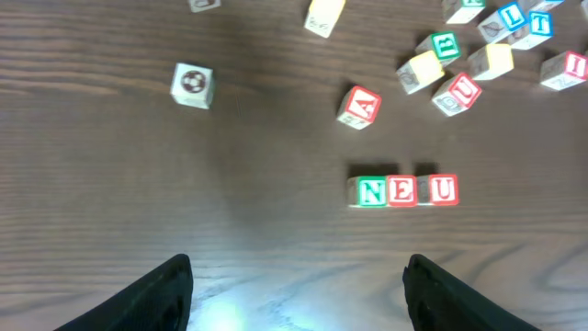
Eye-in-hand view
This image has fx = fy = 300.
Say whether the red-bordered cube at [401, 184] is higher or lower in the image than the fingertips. higher
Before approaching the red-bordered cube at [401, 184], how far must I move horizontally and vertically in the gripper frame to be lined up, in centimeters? right: 10.2, down: 7.1
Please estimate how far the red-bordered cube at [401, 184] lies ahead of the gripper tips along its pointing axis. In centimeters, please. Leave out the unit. 18.1
